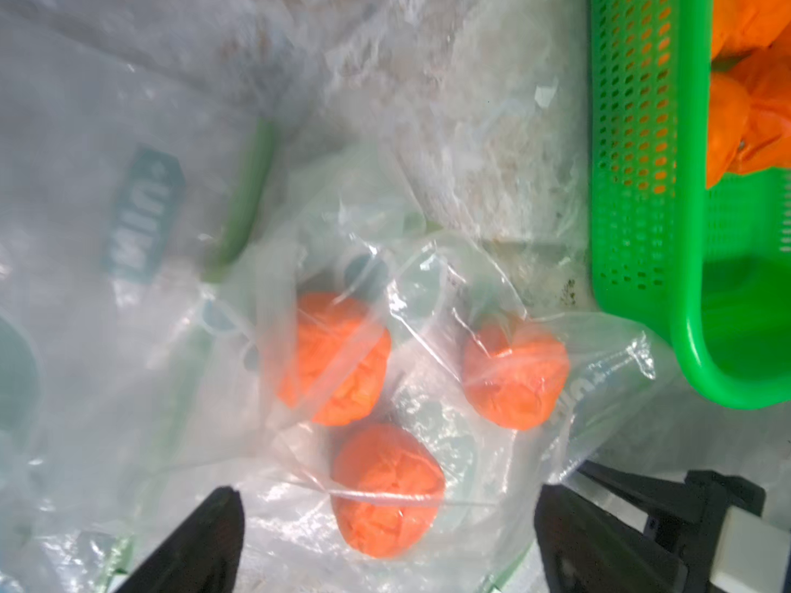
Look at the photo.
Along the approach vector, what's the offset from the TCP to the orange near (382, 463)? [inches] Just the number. 3.3
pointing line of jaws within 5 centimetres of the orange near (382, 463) no
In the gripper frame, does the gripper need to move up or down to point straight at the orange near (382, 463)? down
